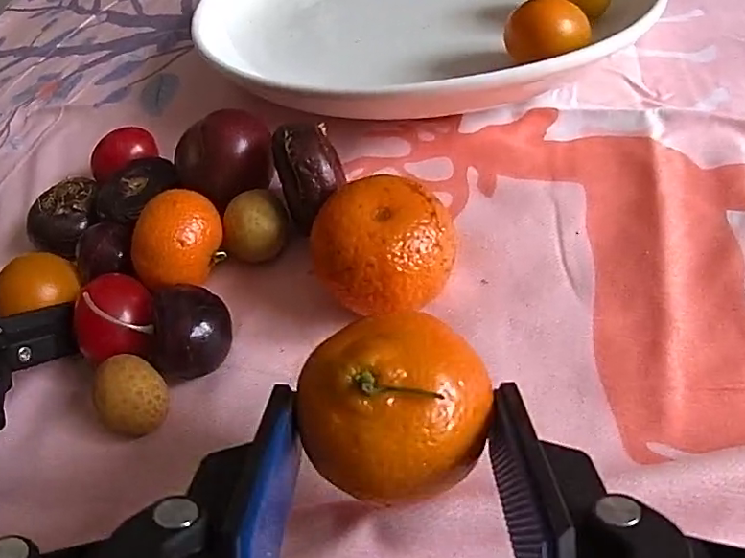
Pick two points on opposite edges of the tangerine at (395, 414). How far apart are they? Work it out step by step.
Real span ≈ 3.7 cm
Edges: (385, 314), (404, 501)
Span in pixels = √((404 - 385)² + (501 - 314)²) = 188 px
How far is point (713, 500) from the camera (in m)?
0.120
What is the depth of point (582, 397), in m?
0.160
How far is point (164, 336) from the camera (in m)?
0.171
